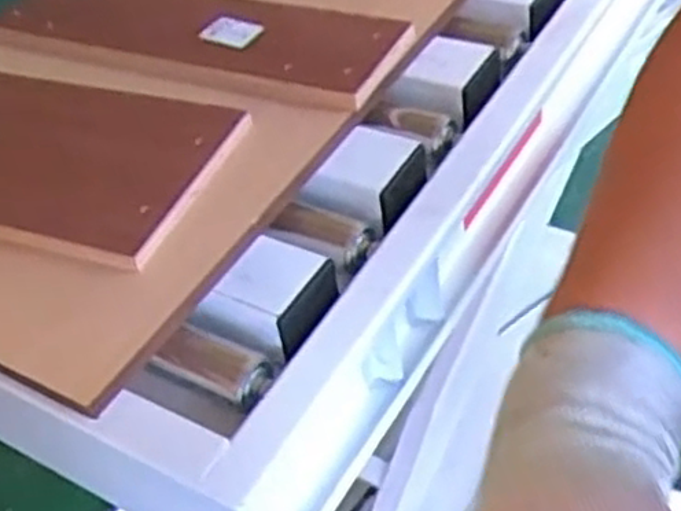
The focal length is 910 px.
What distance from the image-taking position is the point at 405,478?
1401mm

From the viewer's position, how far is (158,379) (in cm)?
73.4

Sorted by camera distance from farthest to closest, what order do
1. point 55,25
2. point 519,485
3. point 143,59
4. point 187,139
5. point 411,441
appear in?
1. point 411,441
2. point 55,25
3. point 143,59
4. point 187,139
5. point 519,485

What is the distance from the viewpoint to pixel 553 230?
1.65m

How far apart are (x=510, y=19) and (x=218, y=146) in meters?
0.43

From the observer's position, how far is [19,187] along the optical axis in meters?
0.94

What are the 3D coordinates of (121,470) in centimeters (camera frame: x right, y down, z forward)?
(-17.5, 17.1, 72.4)

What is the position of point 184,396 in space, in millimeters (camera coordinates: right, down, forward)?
(-124, 112, 722)

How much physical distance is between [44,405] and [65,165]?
275mm

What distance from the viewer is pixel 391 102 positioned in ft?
3.00

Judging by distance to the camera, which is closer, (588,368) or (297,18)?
(588,368)

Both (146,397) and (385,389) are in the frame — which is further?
(385,389)

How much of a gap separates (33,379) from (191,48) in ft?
1.50

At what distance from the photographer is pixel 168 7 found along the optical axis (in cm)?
107.1

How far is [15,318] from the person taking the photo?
730 mm

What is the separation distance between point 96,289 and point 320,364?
20.2 centimetres

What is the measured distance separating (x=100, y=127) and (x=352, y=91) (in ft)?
0.82

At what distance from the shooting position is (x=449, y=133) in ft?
2.92

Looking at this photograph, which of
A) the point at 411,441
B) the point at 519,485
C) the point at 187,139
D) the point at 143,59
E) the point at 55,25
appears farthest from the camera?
the point at 411,441

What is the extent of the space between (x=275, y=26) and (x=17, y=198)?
13.17 inches

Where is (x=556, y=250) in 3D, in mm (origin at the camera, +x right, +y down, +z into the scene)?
(393, -9, 1667)

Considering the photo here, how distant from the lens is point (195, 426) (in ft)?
2.25

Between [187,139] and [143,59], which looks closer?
[187,139]
